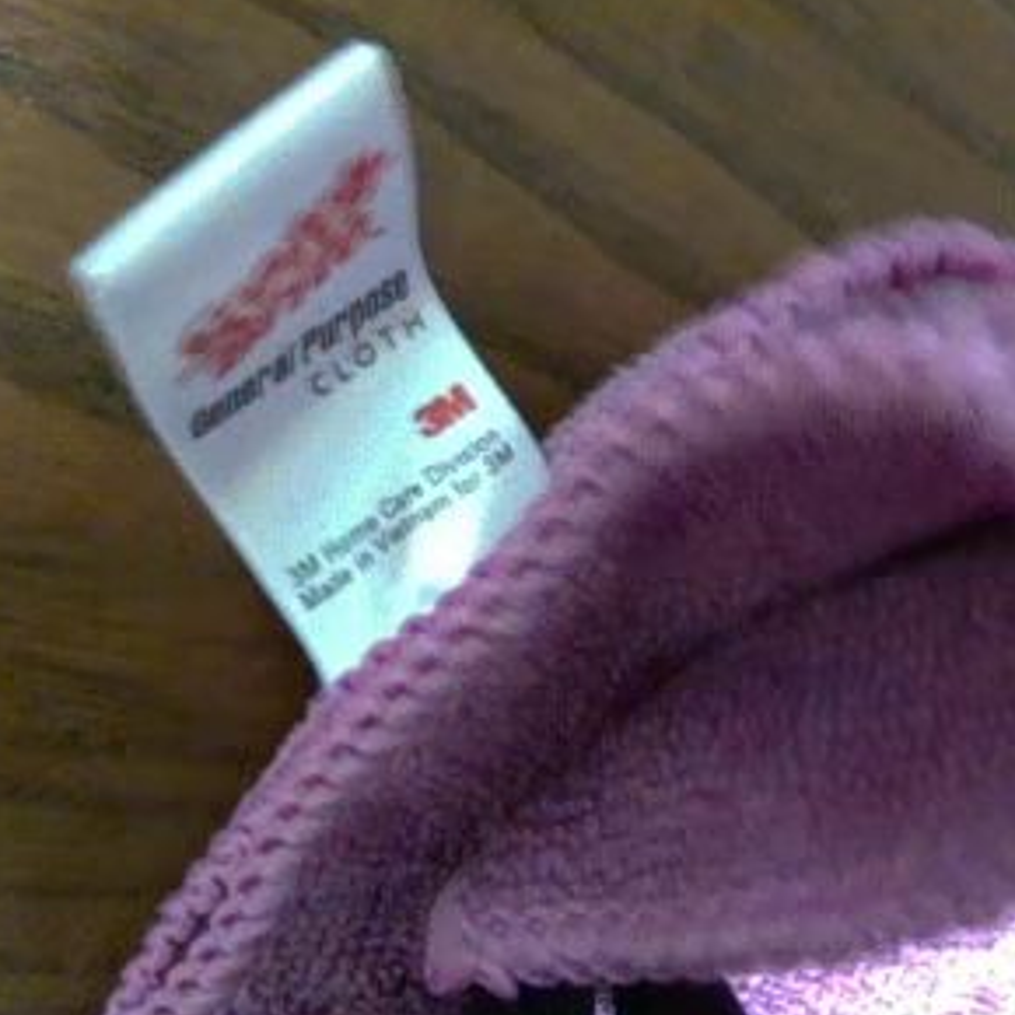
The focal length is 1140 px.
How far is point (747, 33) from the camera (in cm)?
8.7
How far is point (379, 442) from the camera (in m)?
0.076
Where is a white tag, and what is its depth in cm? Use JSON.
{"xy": [330, 411], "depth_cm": 7.5}
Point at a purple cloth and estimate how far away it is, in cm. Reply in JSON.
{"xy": [1006, 694], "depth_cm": 8.7}
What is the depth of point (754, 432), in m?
0.080
